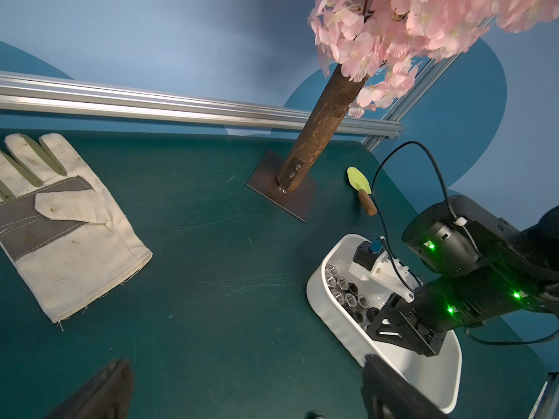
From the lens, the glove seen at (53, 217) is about 30 cm away.
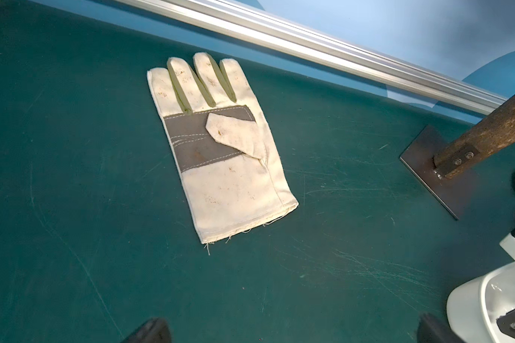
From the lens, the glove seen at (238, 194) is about 30 cm away.
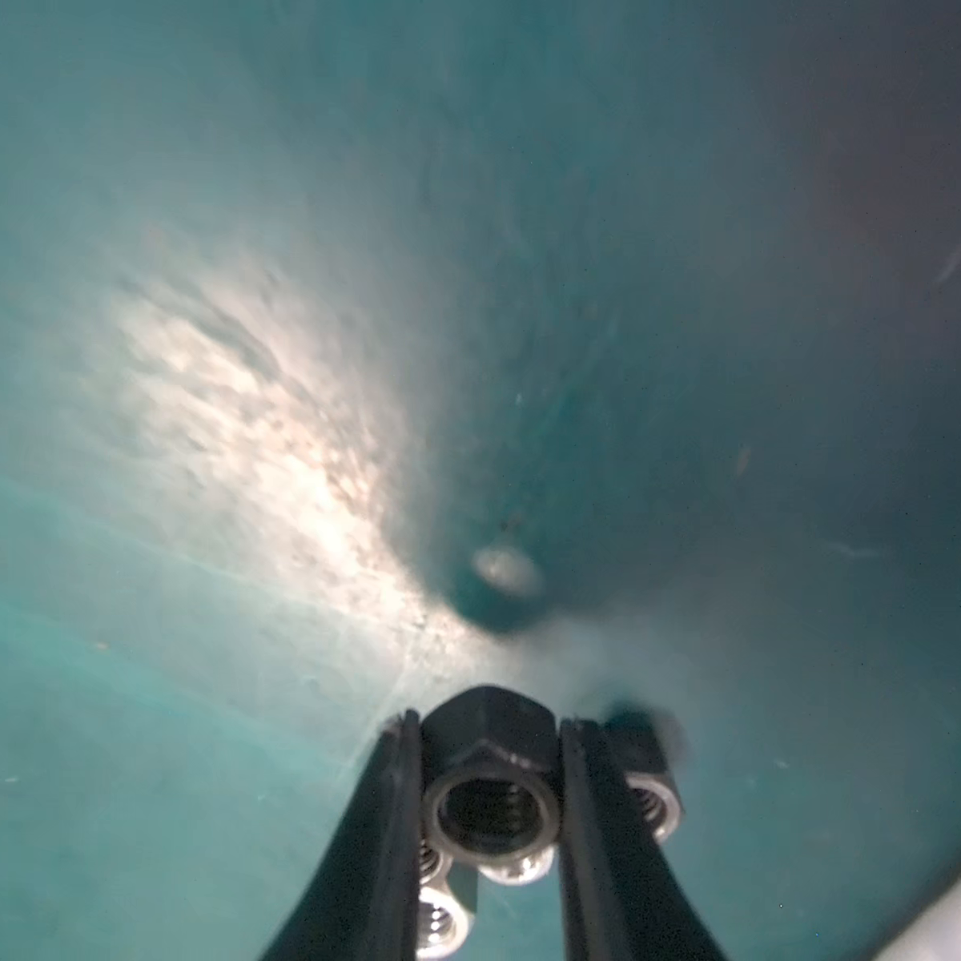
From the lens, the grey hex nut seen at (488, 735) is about 8 cm away.
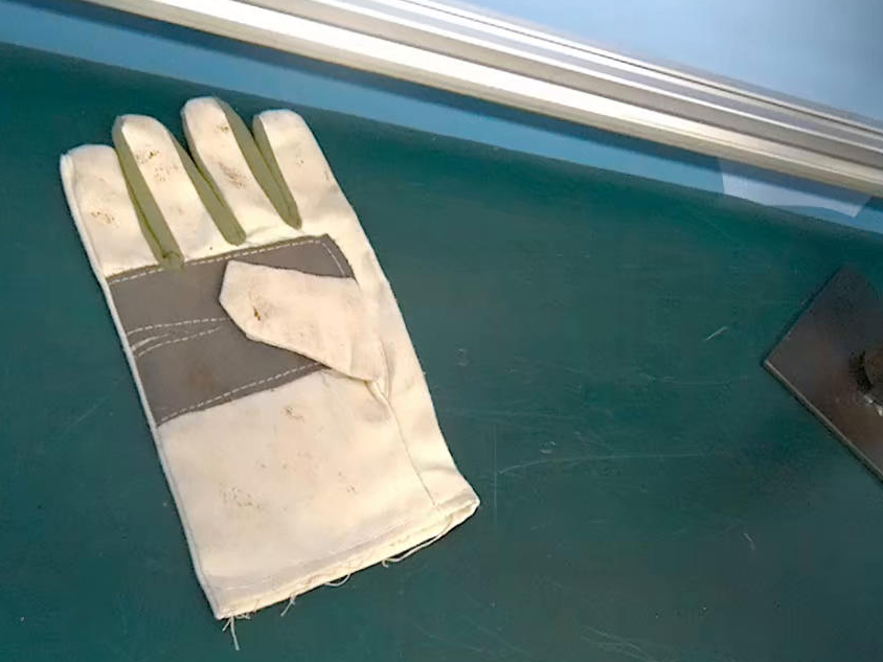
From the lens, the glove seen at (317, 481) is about 31 cm away.
